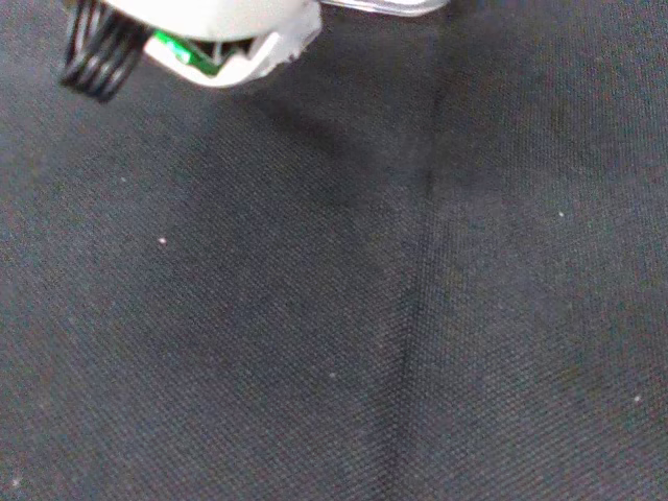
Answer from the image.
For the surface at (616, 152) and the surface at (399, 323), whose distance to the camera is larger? the surface at (616, 152)
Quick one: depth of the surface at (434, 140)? approx. 128 mm
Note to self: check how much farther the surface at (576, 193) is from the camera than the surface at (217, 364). approx. 20 mm
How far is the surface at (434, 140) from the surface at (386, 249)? approx. 28 mm
